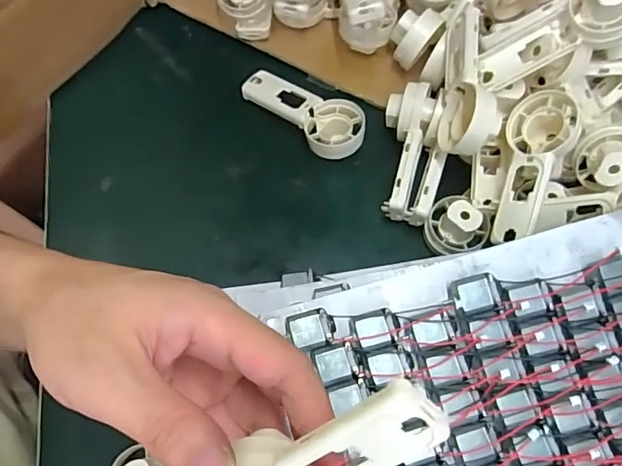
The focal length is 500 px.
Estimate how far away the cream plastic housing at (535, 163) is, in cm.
29.4
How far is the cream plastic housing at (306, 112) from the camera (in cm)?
34.1
